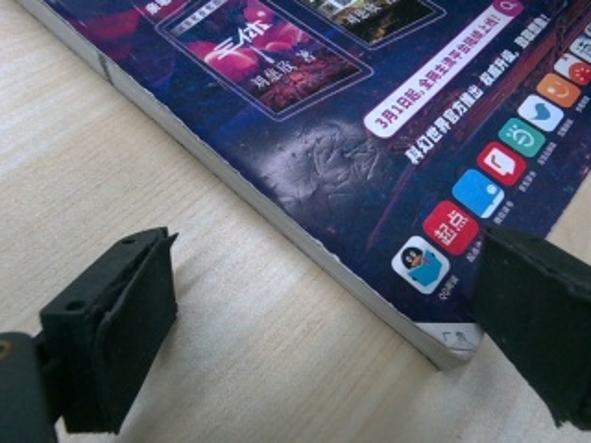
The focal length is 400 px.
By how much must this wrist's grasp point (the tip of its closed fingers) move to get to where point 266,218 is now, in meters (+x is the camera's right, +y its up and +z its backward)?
(-0.017, 0.008, -0.001)

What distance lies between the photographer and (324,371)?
101mm

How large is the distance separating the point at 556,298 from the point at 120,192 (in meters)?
0.11

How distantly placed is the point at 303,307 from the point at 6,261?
0.08 metres

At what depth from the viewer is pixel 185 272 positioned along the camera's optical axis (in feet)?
0.36

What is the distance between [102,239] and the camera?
0.360 feet

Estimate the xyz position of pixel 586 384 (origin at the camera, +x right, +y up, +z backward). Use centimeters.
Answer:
(4.5, -2.5, -6.2)

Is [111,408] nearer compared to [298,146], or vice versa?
[111,408]

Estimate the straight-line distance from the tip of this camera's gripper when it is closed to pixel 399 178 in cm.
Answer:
2.9

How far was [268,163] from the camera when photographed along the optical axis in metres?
0.11

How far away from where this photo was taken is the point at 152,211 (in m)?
0.12

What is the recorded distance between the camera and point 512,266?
76 mm

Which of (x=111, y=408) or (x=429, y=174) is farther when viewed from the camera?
(x=429, y=174)

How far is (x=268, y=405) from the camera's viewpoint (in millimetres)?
96

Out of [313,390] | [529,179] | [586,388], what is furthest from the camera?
[529,179]

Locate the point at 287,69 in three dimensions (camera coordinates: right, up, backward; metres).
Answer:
(-0.003, 0.050, -0.130)

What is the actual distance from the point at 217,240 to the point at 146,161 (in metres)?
0.03

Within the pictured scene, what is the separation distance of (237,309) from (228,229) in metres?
0.02

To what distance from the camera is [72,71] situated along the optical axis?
5.25 inches

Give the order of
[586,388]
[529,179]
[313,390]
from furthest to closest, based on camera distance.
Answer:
[529,179] → [313,390] → [586,388]

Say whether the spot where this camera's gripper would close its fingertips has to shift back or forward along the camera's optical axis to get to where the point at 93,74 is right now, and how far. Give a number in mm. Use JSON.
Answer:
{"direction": "forward", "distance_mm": 20}

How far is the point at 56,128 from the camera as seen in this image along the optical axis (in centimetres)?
12.3

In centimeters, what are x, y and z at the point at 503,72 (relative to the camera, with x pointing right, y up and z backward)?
(7.3, 5.2, -14.0)

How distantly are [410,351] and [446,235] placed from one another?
0.03 m

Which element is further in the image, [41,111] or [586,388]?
[41,111]

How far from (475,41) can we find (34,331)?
16.8 cm

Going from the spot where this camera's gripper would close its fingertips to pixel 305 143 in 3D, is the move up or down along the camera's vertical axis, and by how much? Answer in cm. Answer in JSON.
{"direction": "up", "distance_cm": 3.0}
